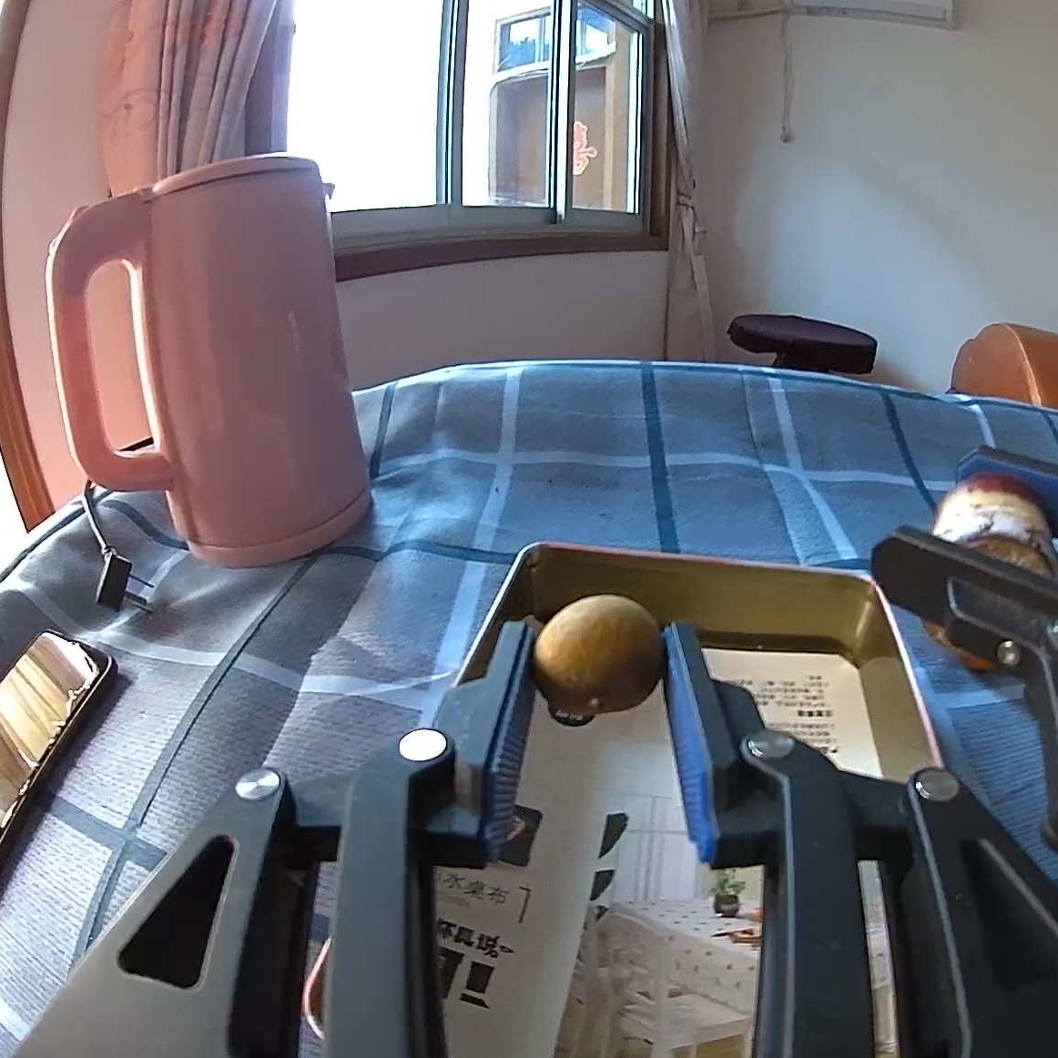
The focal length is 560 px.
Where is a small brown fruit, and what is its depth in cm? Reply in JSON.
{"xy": [601, 654], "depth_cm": 10.5}
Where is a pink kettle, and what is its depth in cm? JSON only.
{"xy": [257, 456], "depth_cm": 26.8}
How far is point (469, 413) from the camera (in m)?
0.398
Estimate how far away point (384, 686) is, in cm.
20.8
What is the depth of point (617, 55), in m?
1.725
